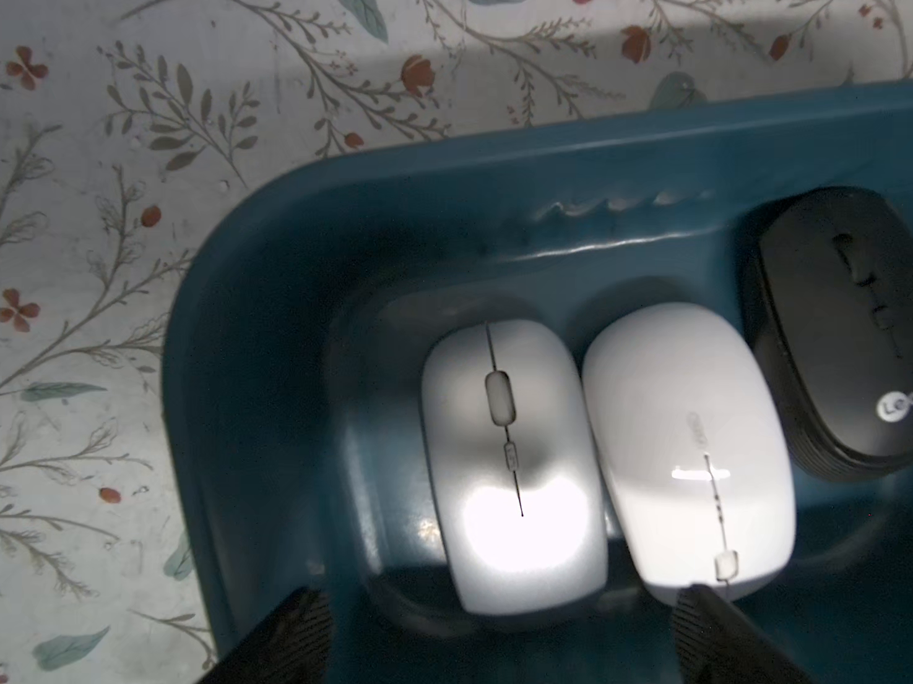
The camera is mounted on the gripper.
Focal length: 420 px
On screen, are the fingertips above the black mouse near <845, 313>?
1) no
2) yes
1
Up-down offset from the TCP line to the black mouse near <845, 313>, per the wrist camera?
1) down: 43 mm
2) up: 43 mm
2
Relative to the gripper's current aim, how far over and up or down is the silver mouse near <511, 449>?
right: 5 mm, up: 6 mm
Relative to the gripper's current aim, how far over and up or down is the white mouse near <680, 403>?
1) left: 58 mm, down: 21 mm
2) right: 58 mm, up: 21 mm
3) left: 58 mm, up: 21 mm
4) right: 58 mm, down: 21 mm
2
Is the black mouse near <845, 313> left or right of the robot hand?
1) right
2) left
1
